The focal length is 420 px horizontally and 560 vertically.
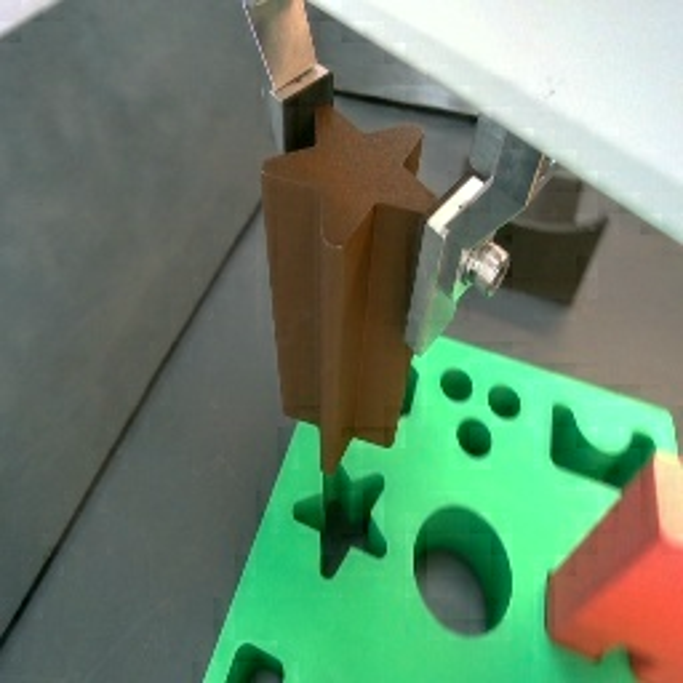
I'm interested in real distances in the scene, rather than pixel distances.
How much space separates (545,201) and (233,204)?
1.065 ft

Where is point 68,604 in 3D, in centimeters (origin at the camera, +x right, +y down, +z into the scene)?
(-17.2, 12.6, 26.7)

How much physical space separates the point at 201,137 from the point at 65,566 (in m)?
0.309

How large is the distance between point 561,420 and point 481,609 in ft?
0.357

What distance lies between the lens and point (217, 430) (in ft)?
1.077

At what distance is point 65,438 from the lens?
29.6 centimetres

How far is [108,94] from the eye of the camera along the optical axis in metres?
0.360

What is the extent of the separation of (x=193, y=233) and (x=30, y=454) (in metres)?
0.193

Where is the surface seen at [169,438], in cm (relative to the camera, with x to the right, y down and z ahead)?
(-12.8, 5.5, 32.6)

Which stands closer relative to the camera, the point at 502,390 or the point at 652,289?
the point at 502,390

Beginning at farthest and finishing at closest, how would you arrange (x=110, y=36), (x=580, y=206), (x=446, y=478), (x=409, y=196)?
(x=580, y=206), (x=110, y=36), (x=446, y=478), (x=409, y=196)

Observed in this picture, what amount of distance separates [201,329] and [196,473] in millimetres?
110

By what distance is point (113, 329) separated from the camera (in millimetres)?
331

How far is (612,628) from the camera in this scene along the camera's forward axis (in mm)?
178

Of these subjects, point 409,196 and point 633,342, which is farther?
point 633,342

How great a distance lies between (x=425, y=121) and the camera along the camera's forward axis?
55.4cm

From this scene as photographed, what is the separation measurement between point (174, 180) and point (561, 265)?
0.358m

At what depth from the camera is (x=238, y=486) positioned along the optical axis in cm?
30.4

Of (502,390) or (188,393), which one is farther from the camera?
(188,393)

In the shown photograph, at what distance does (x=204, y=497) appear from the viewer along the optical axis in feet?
0.988

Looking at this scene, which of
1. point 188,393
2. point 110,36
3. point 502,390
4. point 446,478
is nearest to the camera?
point 446,478

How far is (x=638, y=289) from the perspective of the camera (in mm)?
394

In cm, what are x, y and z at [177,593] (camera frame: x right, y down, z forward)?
(-10.1, 12.1, 26.9)
